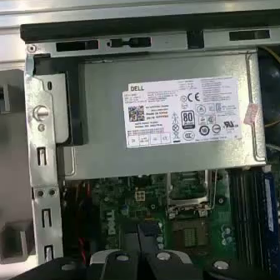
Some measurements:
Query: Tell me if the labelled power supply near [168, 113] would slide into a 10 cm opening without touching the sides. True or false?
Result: True.
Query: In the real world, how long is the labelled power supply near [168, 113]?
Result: 12.0 cm.
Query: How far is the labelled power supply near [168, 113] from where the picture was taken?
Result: 22.0 cm.
